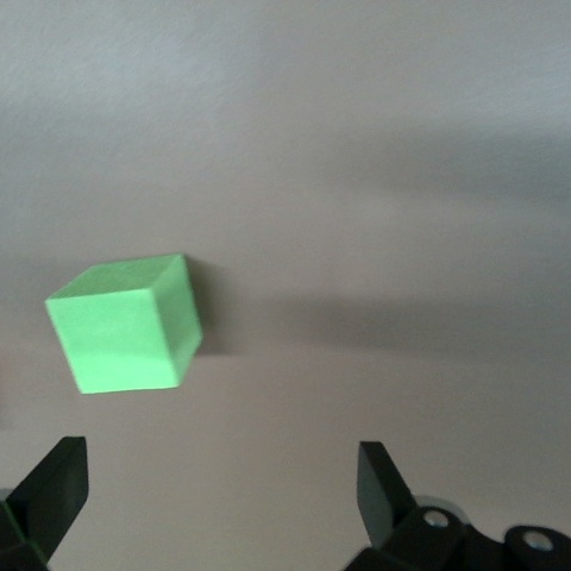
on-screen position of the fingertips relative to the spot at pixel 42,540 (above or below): above
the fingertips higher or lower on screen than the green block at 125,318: lower
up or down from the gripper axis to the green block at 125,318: up
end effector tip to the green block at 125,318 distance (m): 0.108
